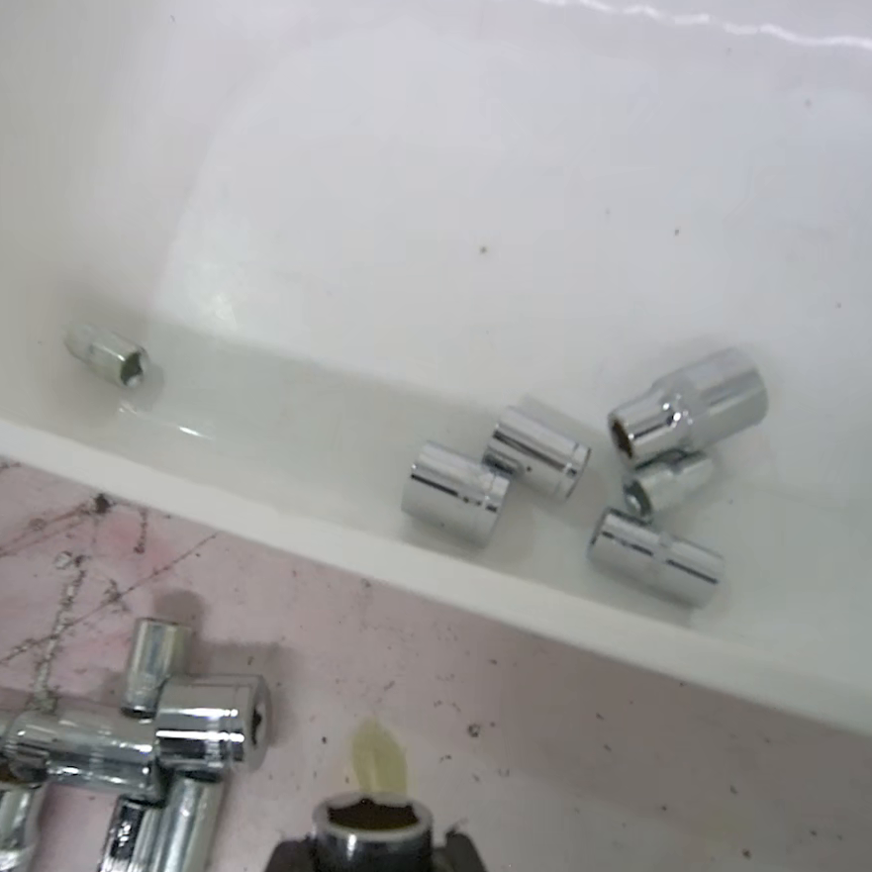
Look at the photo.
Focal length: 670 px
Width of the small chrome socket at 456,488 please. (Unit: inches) 0.9
